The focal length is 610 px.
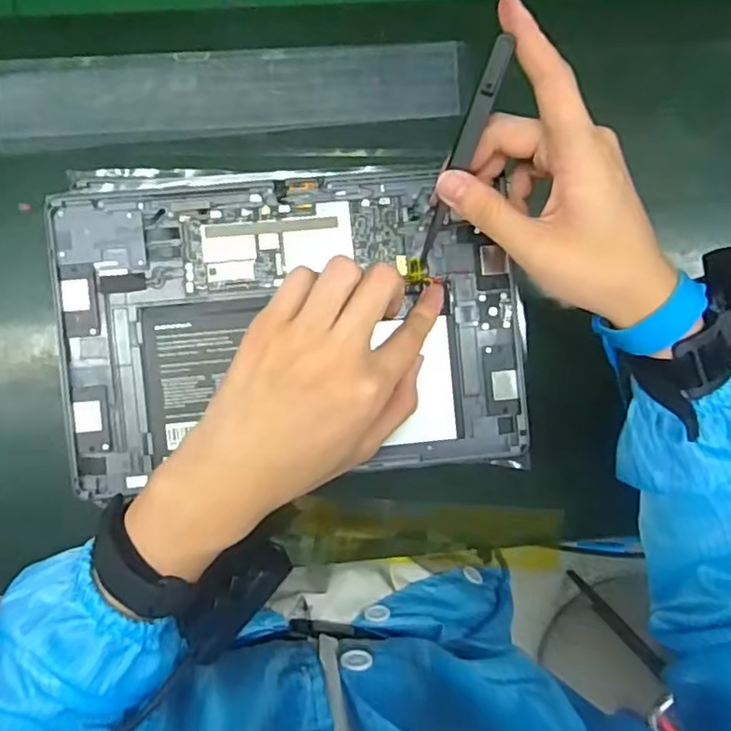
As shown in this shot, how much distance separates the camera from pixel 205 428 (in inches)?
11.47

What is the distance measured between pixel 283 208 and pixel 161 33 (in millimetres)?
204

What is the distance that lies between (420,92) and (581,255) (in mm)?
202

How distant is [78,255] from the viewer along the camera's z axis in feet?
1.099

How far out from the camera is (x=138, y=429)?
341mm

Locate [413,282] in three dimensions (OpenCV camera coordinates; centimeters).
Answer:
(2.7, -4.7, 34.6)

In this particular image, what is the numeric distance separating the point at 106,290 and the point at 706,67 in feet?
1.452

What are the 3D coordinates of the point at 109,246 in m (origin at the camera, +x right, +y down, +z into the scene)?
(-0.141, -0.066, 0.337)

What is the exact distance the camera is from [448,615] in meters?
0.501

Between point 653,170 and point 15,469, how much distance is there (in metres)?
0.499

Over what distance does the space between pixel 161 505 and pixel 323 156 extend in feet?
0.875

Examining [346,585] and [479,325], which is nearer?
[479,325]

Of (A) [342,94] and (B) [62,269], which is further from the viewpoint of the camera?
(A) [342,94]

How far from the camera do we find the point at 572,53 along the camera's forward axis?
0.432m

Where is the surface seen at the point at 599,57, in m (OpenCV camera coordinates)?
(0.166, -0.220, 0.435)

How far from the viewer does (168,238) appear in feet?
1.113

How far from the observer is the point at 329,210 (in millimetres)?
344

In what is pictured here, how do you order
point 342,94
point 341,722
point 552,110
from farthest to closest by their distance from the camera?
point 342,94 → point 341,722 → point 552,110

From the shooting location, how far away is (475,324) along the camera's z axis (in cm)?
35.0

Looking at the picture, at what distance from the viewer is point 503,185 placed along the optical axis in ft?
1.144

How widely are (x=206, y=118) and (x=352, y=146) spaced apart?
0.103 meters

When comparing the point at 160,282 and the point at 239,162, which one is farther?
the point at 239,162

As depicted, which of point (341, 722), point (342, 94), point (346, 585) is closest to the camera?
point (341, 722)
